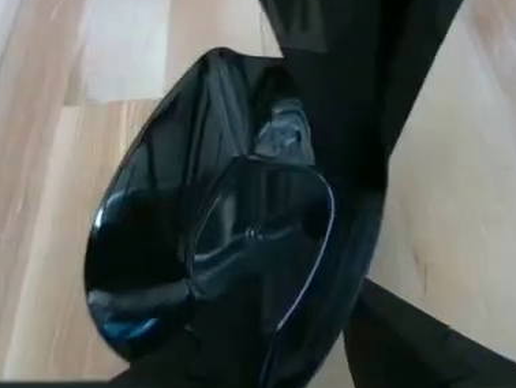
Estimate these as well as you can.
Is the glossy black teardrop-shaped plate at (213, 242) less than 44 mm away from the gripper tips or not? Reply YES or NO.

YES

